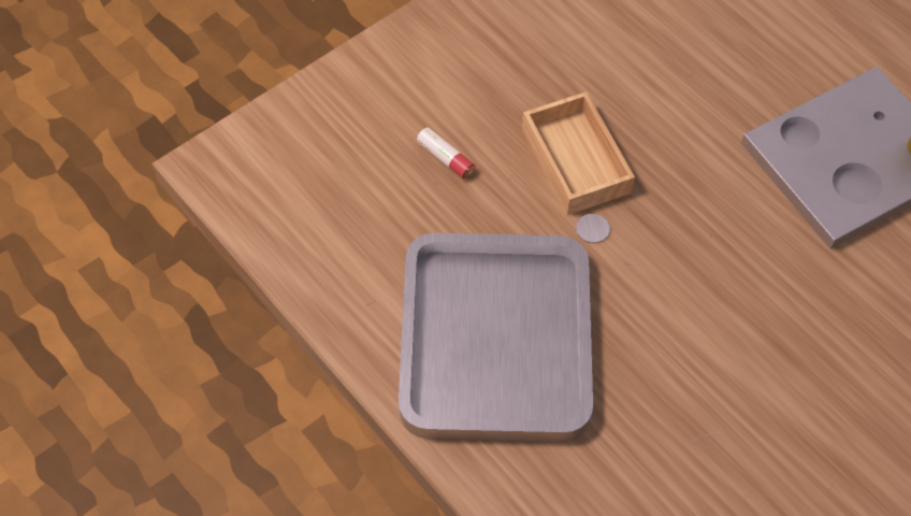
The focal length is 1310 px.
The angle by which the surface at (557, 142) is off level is 0 degrees.
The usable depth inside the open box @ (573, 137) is 1.8 cm.
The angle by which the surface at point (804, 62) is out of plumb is 90 degrees.
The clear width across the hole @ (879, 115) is 0.9 cm.
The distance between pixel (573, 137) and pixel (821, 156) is 19.0 cm.
